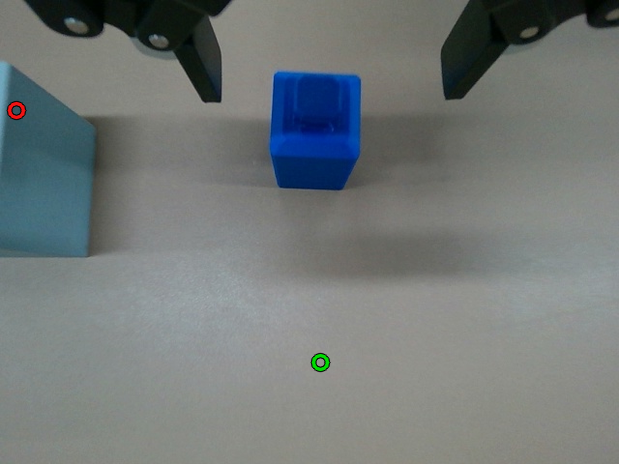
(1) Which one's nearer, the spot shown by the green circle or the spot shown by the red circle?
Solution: The spot shown by the red circle.
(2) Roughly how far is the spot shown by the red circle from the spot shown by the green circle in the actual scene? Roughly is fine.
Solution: 0.22 m.
